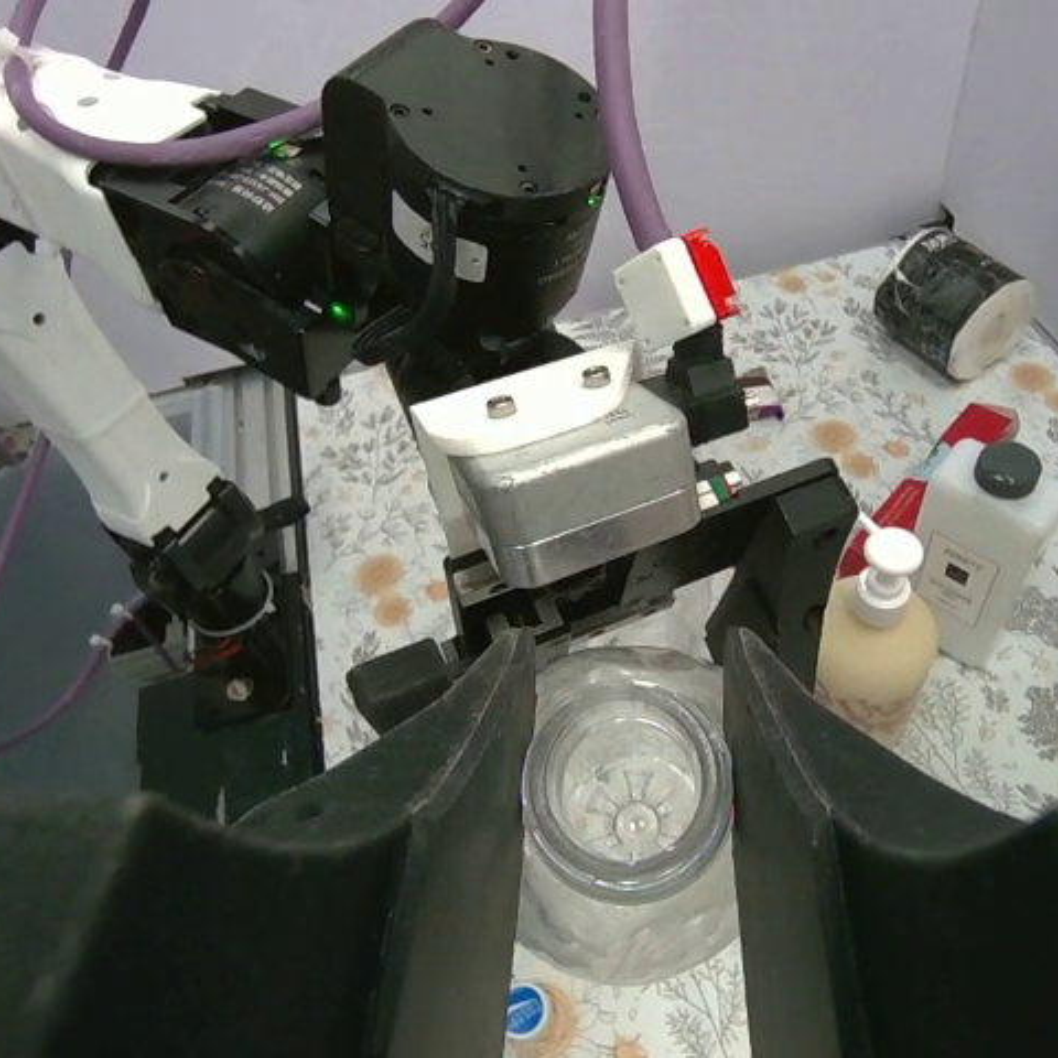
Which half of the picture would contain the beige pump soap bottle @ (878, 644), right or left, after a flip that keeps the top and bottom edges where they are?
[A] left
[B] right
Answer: A
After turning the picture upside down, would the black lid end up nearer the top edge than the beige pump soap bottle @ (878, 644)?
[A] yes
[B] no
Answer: B
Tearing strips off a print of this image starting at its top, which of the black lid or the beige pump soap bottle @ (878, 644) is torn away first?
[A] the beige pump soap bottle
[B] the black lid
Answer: B
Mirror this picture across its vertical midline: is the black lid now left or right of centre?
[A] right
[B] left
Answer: B
